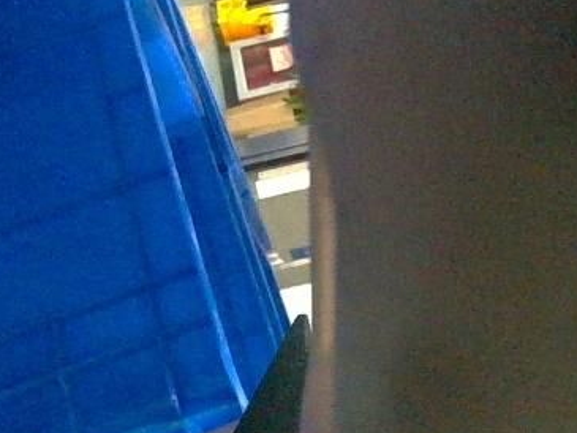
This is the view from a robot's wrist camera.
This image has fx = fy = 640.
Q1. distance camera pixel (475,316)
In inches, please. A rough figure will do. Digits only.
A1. 2

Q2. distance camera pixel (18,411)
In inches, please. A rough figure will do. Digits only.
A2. 12

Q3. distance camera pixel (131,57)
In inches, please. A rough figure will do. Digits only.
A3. 16

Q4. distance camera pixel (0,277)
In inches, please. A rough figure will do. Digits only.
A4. 13

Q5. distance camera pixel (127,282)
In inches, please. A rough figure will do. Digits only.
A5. 13

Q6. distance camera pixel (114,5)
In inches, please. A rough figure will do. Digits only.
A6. 17

